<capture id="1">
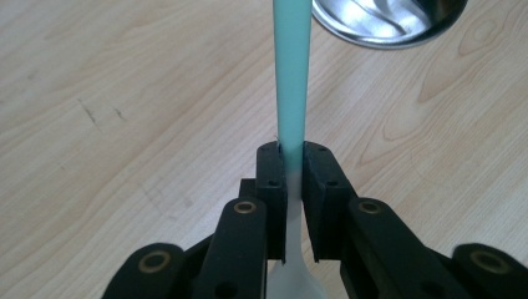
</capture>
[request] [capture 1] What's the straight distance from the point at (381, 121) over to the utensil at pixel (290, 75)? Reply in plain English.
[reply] Around 15.4cm.
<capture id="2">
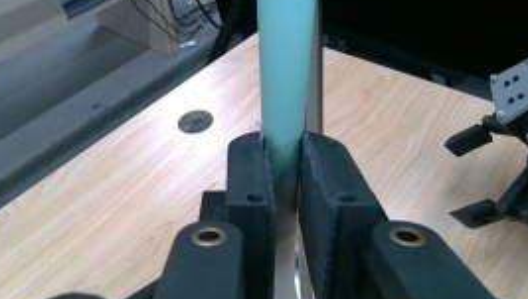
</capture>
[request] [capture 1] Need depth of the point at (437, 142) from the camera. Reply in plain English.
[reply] I'd say 20.4cm.
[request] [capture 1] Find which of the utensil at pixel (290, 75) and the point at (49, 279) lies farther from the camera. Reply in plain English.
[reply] The point at (49, 279), it's more distant.
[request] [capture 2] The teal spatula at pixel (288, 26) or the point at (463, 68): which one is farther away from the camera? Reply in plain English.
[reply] The point at (463, 68), it's more distant.
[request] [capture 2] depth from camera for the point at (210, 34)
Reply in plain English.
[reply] Looks like 190.4cm.
